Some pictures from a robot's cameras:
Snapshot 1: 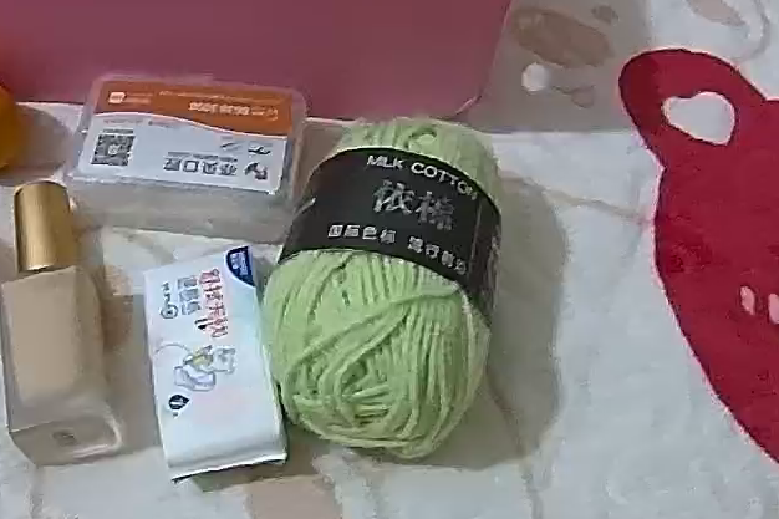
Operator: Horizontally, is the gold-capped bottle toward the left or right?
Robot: Left
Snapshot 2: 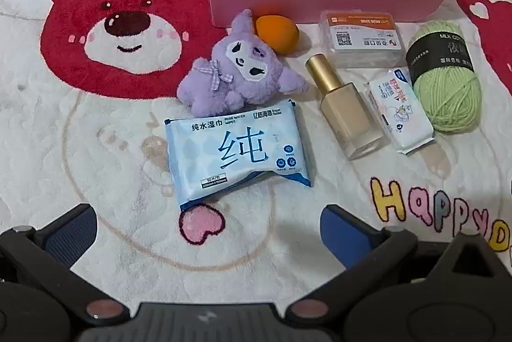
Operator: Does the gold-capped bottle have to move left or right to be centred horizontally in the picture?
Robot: Left
